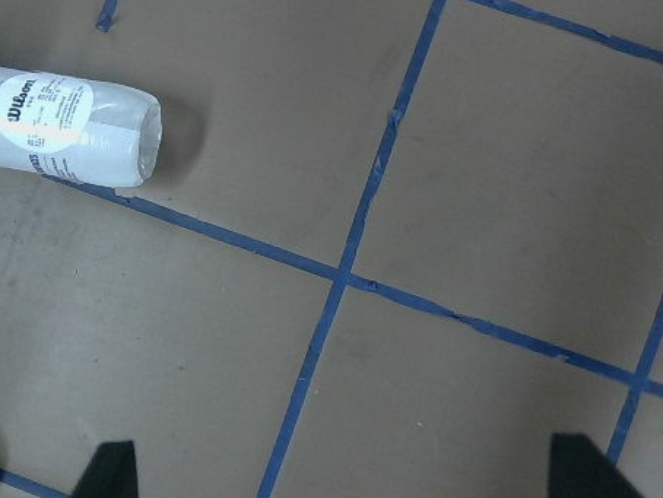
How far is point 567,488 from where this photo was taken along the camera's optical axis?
0.471ft

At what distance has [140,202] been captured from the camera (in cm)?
52.3

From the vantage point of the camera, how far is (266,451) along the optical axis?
1.747 ft

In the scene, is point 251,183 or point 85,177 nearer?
point 85,177

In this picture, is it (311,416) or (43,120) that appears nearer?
(43,120)

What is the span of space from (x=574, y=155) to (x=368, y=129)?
0.158 meters

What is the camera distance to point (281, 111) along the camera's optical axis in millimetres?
519

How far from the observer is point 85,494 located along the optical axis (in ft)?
0.402

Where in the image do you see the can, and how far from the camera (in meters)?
[8,130], 0.447 meters

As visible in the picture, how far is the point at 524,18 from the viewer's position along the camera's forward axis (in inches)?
20.34

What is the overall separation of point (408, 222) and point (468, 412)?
0.499 ft

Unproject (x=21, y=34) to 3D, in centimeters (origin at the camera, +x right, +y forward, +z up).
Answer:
(-24.7, 51.5, 17.1)

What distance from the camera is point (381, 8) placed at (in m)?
0.515

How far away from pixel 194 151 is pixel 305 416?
22.4 cm

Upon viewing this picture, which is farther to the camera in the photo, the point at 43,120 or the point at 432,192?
the point at 432,192

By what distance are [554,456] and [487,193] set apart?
0.389 m

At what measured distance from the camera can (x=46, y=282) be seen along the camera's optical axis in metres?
0.525

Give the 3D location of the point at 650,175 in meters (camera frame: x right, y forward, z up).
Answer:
(0.242, 0.523, 0.056)
